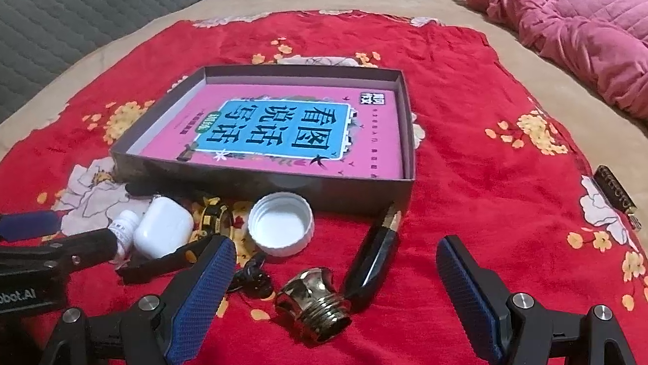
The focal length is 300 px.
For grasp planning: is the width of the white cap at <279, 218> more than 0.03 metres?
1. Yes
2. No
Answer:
1
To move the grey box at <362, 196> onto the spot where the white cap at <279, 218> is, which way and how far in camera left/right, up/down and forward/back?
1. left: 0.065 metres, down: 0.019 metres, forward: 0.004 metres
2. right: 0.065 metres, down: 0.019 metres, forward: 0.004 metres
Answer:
1
